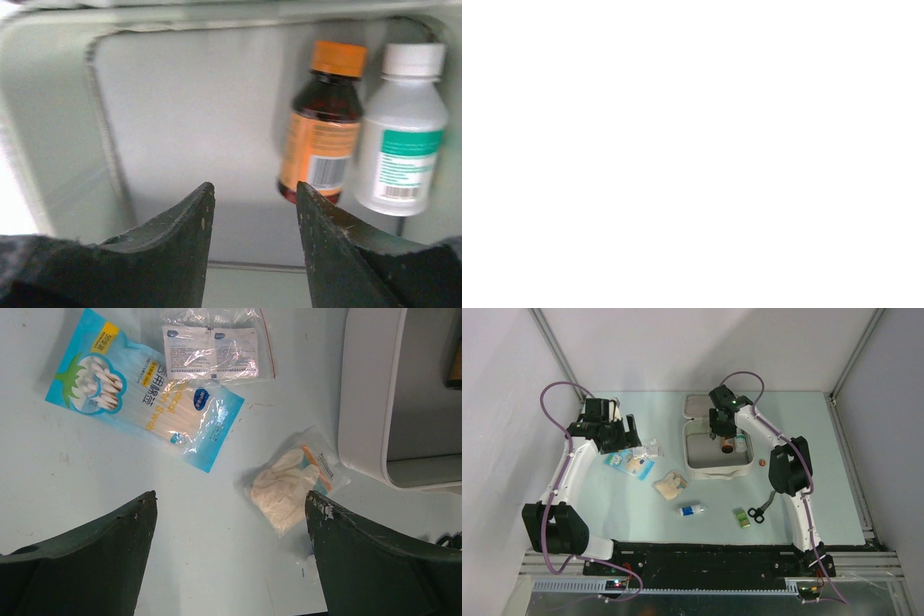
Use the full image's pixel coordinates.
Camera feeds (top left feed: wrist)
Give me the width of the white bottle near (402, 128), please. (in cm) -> 4.4 centimetres wide.
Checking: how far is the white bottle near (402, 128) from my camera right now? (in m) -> 0.152 metres from the camera.
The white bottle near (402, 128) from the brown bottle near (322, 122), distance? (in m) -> About 0.044 metres.
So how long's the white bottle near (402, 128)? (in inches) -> around 4.0 inches
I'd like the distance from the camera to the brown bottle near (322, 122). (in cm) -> Roughly 15.6 centimetres.
